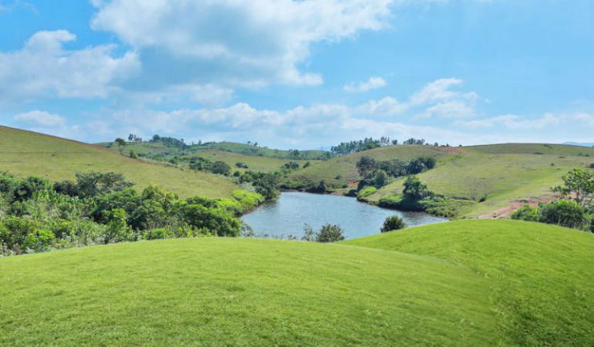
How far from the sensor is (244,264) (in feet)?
55.0

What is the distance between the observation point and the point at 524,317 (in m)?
15.6

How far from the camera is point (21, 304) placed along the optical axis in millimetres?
11625

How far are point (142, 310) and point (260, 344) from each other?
167 inches

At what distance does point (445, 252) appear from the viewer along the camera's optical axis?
25.0 metres

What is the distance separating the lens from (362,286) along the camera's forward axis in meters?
15.4

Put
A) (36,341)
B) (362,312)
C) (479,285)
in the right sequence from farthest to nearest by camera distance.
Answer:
(479,285), (362,312), (36,341)

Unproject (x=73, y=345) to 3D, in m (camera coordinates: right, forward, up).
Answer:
(-6.12, 9.58, -4.71)

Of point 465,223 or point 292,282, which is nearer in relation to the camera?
point 292,282

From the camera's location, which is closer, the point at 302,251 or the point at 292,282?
the point at 292,282

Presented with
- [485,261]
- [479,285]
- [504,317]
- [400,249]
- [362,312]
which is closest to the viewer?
[362,312]

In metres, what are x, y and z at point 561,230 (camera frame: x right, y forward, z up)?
(22.03, 29.12, -4.73)

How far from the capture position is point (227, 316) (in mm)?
11336

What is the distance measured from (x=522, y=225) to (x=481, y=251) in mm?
8418

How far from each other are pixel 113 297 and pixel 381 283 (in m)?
11.1

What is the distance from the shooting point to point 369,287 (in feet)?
50.5

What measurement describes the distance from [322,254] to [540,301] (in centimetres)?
1111

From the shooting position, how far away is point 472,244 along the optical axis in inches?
1009

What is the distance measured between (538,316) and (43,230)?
1584 inches

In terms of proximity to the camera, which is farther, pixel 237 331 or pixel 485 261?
pixel 485 261

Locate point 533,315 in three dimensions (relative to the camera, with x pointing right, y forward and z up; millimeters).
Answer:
(10591, 15648, -6375)

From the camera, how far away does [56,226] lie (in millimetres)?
39250

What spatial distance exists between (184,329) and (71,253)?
40.6ft
